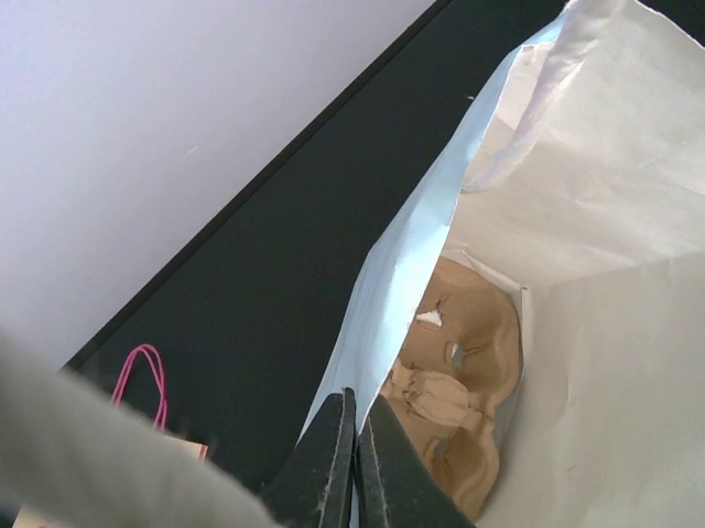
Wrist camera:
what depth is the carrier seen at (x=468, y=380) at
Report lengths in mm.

~300 millimeters

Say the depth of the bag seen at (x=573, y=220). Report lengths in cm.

~20.8 centimeters

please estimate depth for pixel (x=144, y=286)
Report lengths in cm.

~58.0 centimeters

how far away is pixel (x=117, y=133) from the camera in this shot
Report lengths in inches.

~17.8 inches

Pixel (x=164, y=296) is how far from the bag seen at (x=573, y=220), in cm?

~49.7 centimeters

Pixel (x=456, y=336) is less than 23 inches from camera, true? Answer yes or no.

yes

